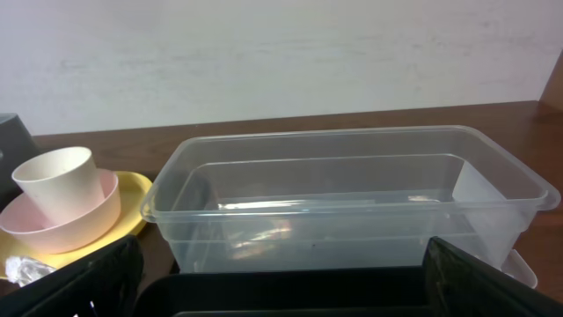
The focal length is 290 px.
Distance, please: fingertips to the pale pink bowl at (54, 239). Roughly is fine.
12 inches.
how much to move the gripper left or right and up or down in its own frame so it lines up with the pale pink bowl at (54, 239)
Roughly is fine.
Left by 9 inches; down by 5 inches.
